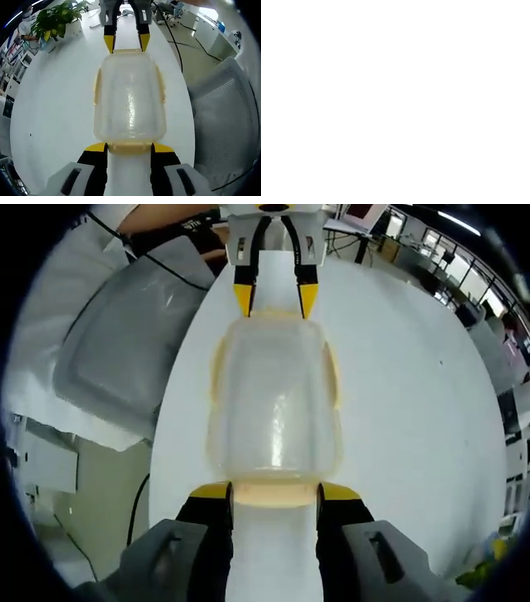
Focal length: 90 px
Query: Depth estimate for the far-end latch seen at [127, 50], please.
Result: 17.6 cm, roughly.
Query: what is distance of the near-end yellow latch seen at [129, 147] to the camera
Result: Somewhere near 10.7 cm.
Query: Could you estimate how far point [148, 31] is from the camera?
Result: Around 14.2 cm.
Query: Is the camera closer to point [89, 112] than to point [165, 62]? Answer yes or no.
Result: yes
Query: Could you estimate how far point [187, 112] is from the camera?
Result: Looks like 20.1 cm.
